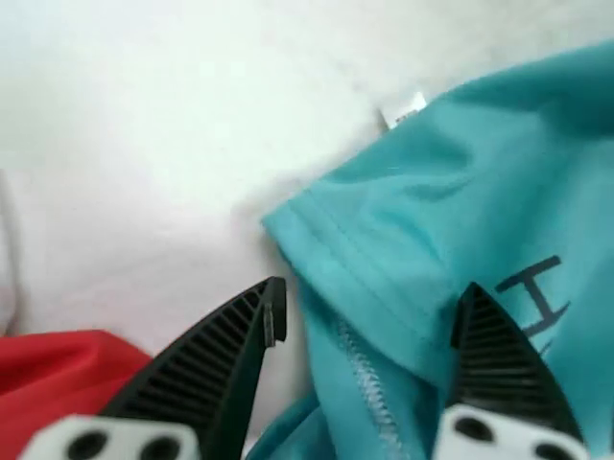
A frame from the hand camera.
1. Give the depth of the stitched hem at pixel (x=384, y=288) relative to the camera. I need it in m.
0.133 m.
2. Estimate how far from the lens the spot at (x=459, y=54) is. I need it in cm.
14.4 cm.
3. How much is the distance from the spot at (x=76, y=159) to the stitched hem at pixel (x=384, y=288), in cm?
12.6 cm.
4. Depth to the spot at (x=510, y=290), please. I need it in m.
0.132 m.
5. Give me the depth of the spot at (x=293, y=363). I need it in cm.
17.5 cm.
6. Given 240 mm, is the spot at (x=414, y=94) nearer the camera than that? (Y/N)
Y.
